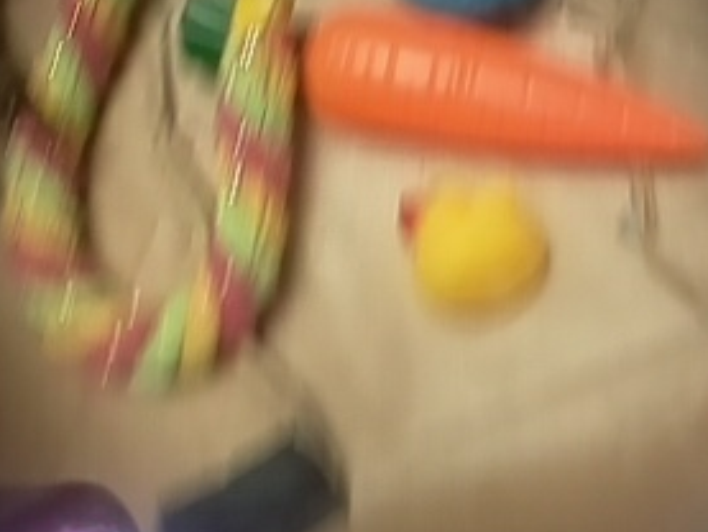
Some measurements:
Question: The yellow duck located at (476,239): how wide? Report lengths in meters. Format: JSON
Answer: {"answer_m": 0.032}

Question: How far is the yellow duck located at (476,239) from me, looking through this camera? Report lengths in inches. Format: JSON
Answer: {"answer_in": 7.7}

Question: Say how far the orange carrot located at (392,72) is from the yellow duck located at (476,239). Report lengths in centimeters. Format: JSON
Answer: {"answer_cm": 4.3}

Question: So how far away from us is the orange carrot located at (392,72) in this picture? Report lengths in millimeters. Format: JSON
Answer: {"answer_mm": 196}

